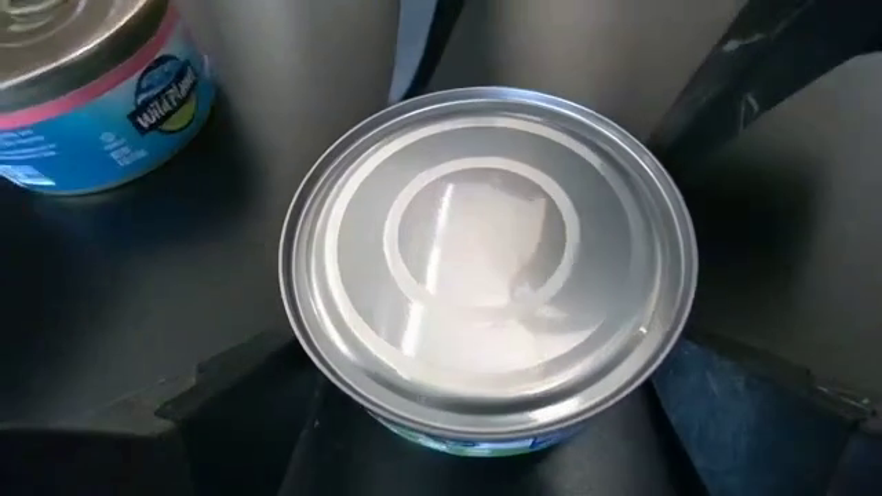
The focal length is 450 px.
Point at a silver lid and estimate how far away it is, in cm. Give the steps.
Location: (488, 254)
Opposite edges: (280, 263), (695, 263)
Size in the image = 695 - 280 = 415 px
Actual size ~ 7.8 cm
Depth = focal length * actual size / size in the image = 450 * 7.8 / 415 = 8.5 cm
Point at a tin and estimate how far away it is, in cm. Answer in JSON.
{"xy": [108, 88], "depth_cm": 12.9}
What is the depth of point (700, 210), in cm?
12.7
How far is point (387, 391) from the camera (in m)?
0.077
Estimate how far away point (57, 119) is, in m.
0.125
